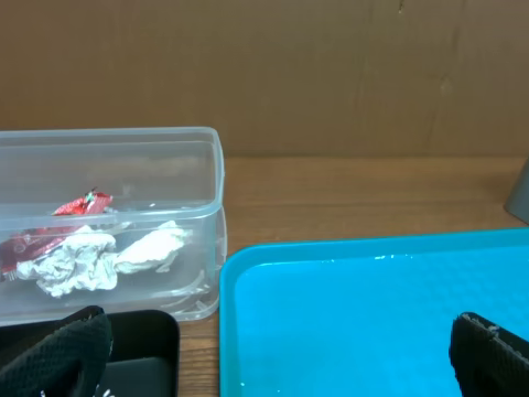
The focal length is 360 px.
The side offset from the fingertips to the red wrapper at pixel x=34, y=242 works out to nineteen centimetres to the left.
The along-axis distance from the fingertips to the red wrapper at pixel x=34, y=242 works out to sixteen centimetres.
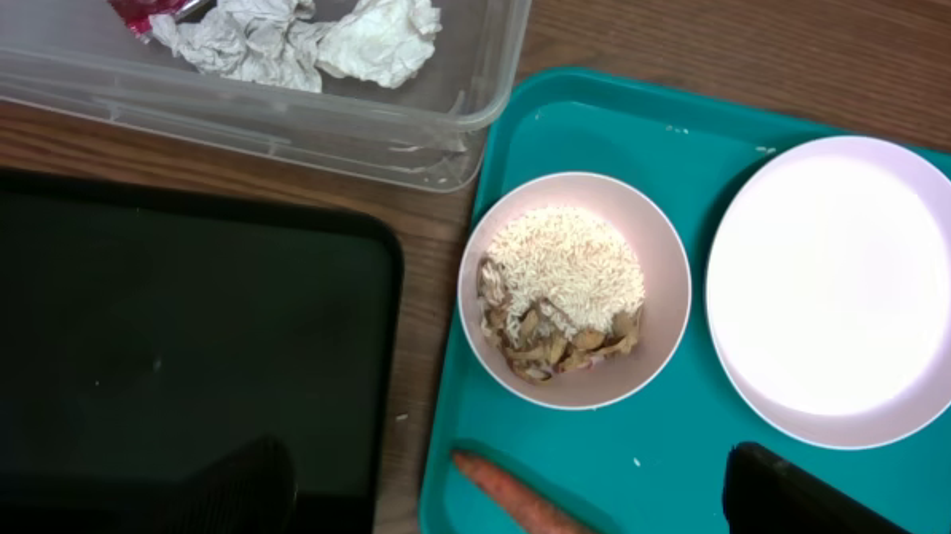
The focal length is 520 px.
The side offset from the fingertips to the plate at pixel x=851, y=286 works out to twenty-two centimetres to the right.
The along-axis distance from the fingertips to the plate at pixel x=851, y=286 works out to twenty-two centimetres.
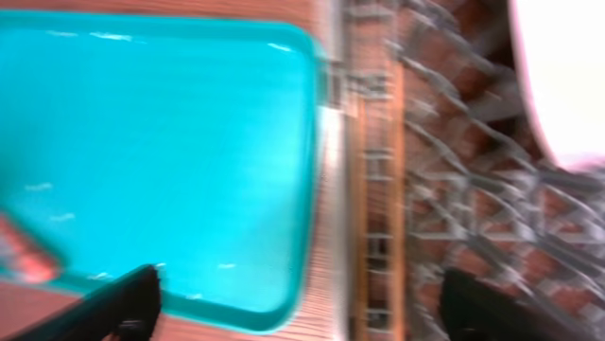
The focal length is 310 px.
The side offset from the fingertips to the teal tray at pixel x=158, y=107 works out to fifteen centimetres to the left.
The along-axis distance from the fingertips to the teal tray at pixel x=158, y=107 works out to twenty-five centimetres.
